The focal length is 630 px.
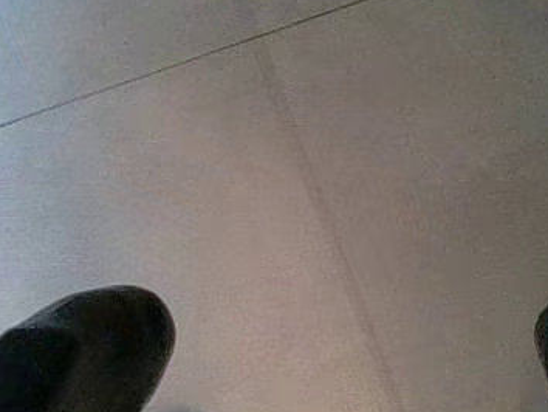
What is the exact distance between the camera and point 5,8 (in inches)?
27.57

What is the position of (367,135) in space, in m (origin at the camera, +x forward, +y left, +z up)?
(0.684, -0.103, 0.076)

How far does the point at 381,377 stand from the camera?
2.117 feet

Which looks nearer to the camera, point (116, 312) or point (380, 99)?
point (116, 312)

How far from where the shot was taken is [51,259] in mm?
658

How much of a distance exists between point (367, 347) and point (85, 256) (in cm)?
31.4

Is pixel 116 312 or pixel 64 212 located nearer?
pixel 116 312

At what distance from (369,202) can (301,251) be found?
0.092 meters

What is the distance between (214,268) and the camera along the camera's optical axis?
658 mm

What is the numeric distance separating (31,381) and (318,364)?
604mm

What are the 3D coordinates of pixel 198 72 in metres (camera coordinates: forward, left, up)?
(0.692, 0.081, 0.145)

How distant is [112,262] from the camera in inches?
25.92

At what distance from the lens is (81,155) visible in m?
0.676

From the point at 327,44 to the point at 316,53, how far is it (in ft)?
0.054

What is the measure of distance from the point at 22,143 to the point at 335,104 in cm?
33.9

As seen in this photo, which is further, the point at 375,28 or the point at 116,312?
the point at 375,28

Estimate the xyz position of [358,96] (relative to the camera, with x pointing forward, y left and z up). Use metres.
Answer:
(0.691, -0.094, 0.119)

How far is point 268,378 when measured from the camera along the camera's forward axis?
64.3cm

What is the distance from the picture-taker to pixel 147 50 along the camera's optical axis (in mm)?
695

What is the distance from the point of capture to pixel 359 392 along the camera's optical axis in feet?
2.109
